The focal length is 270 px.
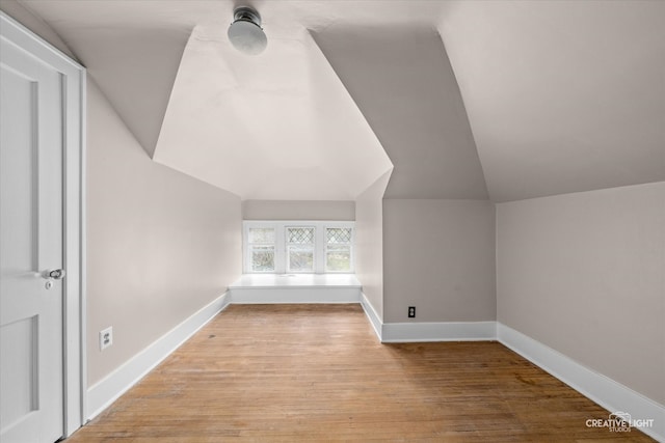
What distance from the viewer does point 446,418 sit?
156cm

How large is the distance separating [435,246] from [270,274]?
3020mm

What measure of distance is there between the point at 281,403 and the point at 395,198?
1.89 metres

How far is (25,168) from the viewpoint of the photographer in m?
1.26

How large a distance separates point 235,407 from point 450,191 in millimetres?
2391

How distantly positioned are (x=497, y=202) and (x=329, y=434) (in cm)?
241

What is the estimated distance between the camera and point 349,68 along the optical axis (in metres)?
1.64

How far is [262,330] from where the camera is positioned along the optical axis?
289 cm

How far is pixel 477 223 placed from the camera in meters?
2.67

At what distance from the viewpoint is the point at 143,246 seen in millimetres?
2055

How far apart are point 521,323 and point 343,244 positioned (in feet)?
9.48

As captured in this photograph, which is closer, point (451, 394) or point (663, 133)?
point (663, 133)

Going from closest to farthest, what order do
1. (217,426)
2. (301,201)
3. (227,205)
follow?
1. (217,426)
2. (227,205)
3. (301,201)

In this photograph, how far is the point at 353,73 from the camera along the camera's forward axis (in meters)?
1.66

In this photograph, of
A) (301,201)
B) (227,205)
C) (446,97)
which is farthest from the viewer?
(301,201)

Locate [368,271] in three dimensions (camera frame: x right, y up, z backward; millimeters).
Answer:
(458, -637, -3461)

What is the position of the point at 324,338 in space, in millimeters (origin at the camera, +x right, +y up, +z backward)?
(-77, -1153, -2662)

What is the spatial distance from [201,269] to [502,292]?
3.13m

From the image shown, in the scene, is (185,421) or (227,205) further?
(227,205)

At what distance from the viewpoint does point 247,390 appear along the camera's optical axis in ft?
5.98

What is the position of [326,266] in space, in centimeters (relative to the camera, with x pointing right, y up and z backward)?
(-10, -80, -483)

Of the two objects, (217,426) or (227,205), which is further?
(227,205)

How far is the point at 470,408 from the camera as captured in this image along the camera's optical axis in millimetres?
1648
